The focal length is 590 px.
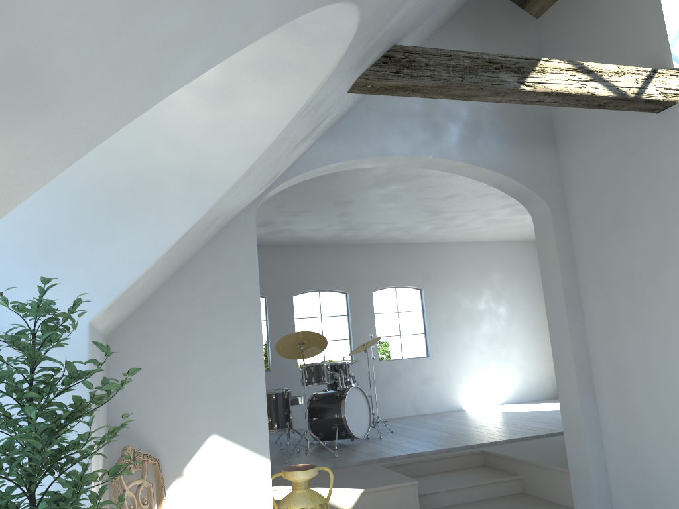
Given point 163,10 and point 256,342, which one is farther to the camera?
point 256,342

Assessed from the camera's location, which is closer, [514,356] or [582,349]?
[582,349]

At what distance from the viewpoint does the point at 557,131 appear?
5.24m

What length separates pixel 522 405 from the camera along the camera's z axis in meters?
9.95

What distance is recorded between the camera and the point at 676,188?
4.08m

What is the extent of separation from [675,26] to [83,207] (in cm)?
408

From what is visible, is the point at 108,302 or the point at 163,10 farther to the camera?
the point at 108,302

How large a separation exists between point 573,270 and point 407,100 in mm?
2028

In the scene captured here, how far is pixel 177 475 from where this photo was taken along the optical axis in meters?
3.79

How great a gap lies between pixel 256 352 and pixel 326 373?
319 cm

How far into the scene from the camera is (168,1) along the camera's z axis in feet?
2.75

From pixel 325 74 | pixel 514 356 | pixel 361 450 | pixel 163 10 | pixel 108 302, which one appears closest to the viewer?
pixel 163 10

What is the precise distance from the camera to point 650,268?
4.31m

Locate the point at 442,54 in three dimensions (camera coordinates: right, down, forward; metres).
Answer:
(0.62, -1.20, 3.52)

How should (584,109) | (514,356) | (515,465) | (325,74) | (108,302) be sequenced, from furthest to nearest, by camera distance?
1. (514,356)
2. (515,465)
3. (584,109)
4. (108,302)
5. (325,74)

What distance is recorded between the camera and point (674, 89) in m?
4.05

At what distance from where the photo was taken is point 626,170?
4.50m

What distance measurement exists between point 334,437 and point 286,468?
8.62 feet

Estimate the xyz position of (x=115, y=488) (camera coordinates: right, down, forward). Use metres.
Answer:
(-1.21, 1.27, 3.18)

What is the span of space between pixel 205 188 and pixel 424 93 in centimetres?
154

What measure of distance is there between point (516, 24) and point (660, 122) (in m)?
1.78

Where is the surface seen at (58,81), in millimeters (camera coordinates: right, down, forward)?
(-370, -228, 772)

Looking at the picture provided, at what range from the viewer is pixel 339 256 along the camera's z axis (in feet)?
32.6
